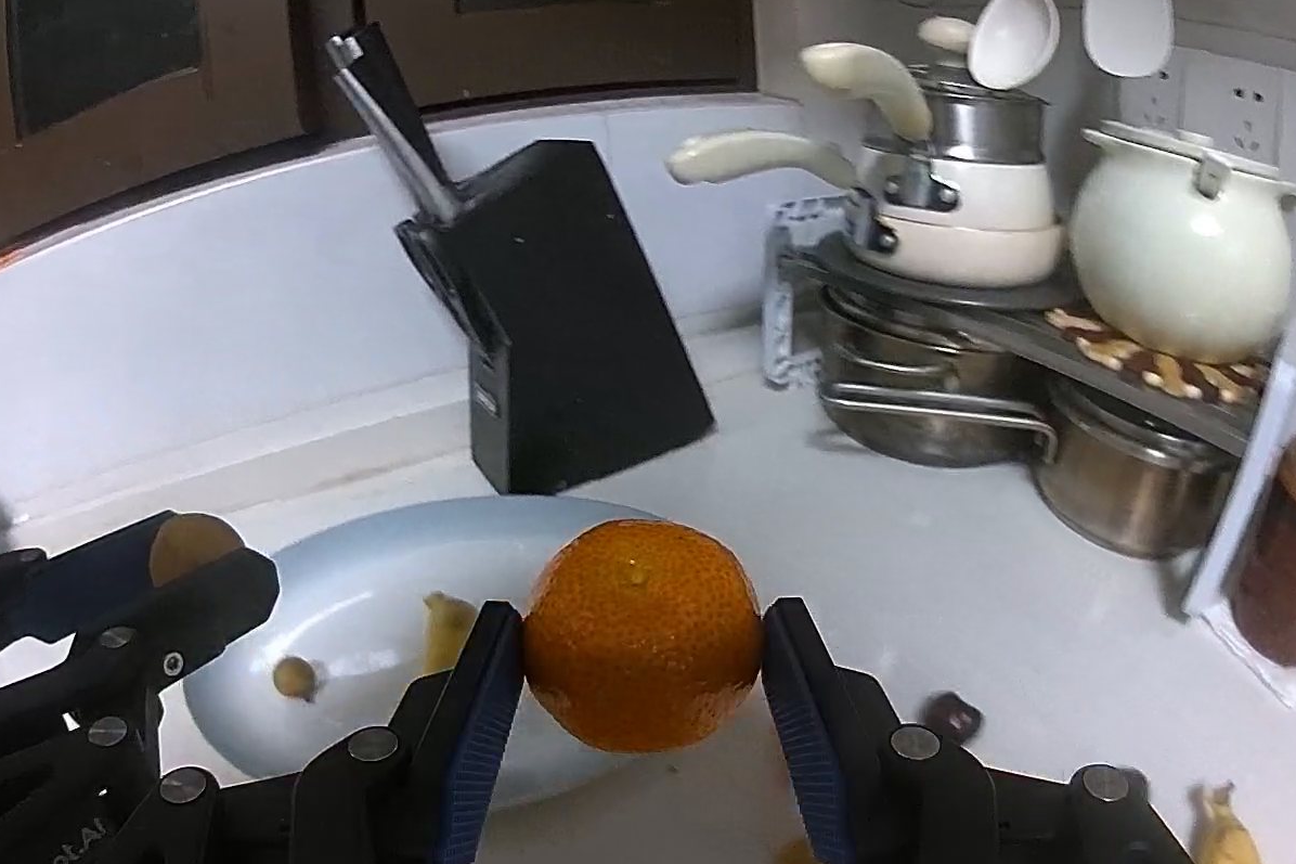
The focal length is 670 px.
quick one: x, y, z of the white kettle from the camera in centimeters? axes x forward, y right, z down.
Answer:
(26.8, 29.8, -10.4)
